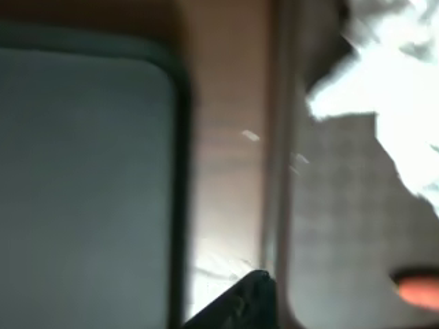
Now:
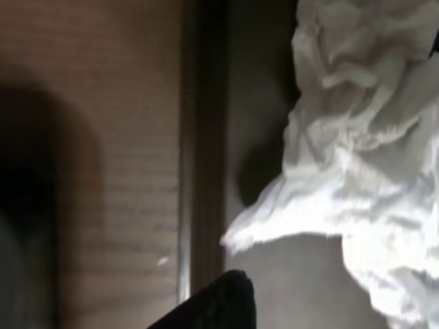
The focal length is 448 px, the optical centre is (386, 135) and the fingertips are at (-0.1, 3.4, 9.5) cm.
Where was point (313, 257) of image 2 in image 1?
[354, 135]
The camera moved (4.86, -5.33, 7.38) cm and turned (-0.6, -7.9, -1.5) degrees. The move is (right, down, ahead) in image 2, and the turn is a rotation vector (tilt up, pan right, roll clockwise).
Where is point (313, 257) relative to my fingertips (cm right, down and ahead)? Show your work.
Match in image 1: (354, 135)
Lens distortion: small
With the camera's turn undone = (354, 135) rotated by (0.6, 7.9, 1.5) degrees = (416, 130)
Disparity in y = 130 - 257 = -127 px
Pixels from centre = 130 - 135 = -5 px
Depth = (focal length * move down - pixels from centre * move ahead) / disparity = (448 * (-5.33) - (-5) * 7.38) / (-127) = (-2387.84 - (-36.9)) / (-127) = -2350.94 / (-127) = 18.5 cm
Right of the camera = (x - centre x) * depth / focal length = (313 - 386) * 18.5 / 448 = -3.0 cm
Down from the camera = (y - centre y) * depth / focal length = (257 - 135) * 18.5 / 448 = 5.0 cm
From the fingertips = (right, down, depth) - fingertips = (-3.0, 5.0, 18.5) - (-0.1, 3.4, 9.5) = (-2.9, 1.6, 9.0) cm
Between the fingers? no
